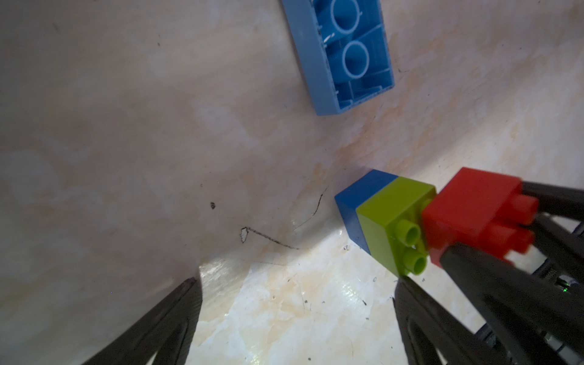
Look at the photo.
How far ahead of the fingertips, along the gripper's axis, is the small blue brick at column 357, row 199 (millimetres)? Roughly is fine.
30 mm.
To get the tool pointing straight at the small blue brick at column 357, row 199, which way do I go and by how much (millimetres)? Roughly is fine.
Right: 33 mm, up: 28 mm.
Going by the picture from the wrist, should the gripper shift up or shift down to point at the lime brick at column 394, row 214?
Up.
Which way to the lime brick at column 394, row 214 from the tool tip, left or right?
Right.
